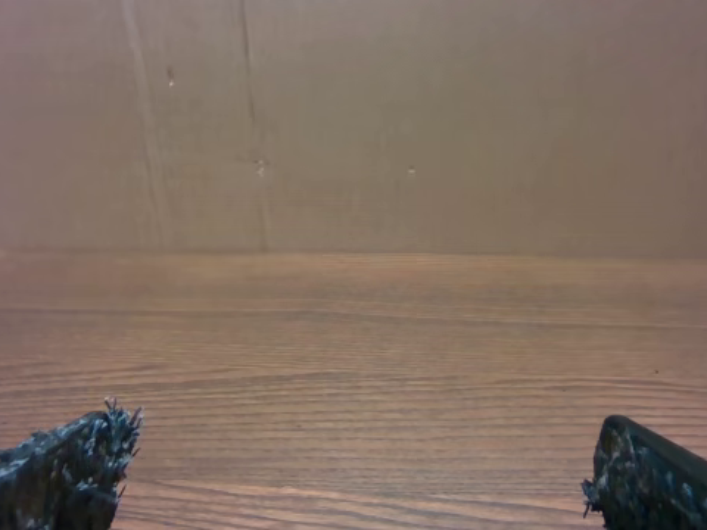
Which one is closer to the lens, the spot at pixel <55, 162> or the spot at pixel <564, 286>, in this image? The spot at pixel <564, 286>.
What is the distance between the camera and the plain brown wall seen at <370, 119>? 57.1 cm.
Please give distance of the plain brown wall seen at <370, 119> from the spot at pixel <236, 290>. 25.6 cm.
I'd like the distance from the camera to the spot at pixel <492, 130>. 56.0 cm.
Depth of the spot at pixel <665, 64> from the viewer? 50.9 cm.
